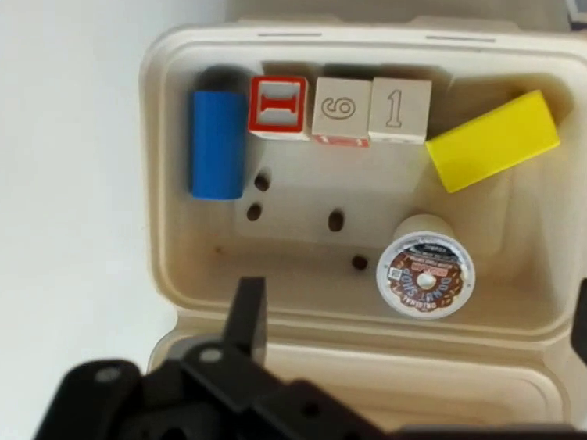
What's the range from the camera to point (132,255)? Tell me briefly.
Close to 0.378 meters.

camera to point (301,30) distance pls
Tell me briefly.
Point (301,30) sits about 0.299 meters away.

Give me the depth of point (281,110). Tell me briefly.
I'd estimate 0.309 meters.

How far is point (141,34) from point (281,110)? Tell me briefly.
Looks like 0.108 meters.

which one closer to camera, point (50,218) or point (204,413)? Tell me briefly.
That would be point (204,413).

